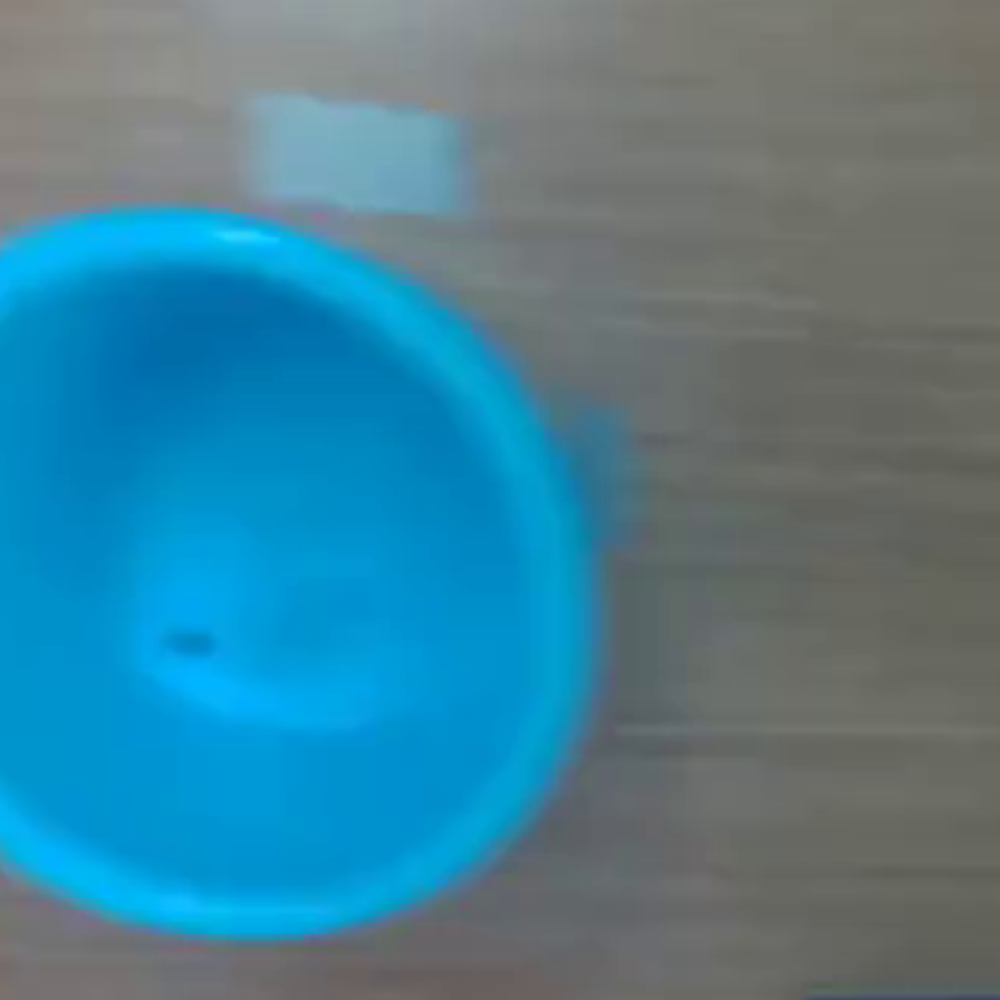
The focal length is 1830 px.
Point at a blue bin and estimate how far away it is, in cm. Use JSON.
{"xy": [205, 545], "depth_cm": 31.0}
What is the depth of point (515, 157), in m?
0.298
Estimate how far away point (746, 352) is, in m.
0.304
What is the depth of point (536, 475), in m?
0.232
